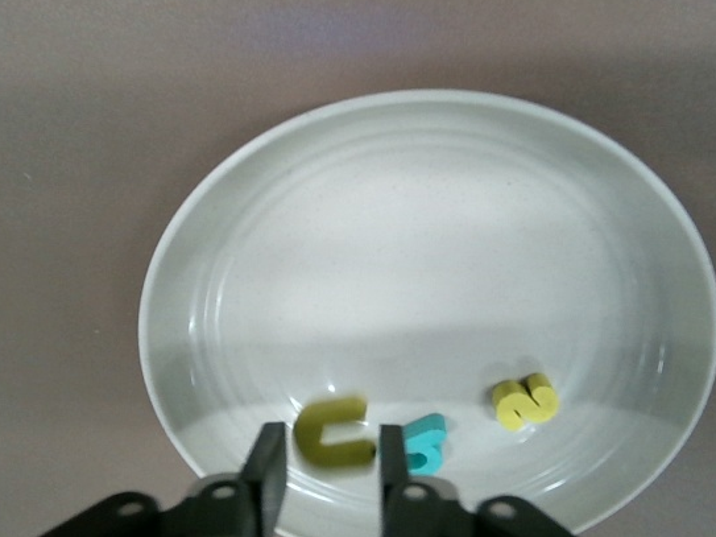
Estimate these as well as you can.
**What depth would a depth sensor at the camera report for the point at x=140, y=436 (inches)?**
9.2in

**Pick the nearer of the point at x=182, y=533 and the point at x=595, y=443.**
The point at x=182, y=533

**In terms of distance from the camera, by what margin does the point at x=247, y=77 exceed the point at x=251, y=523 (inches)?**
1.9in

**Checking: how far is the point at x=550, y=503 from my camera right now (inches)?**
8.3in

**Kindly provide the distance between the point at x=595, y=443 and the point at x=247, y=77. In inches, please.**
7.4in

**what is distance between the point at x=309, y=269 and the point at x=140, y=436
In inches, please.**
4.8in

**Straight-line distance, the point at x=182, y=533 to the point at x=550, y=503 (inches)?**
6.3in

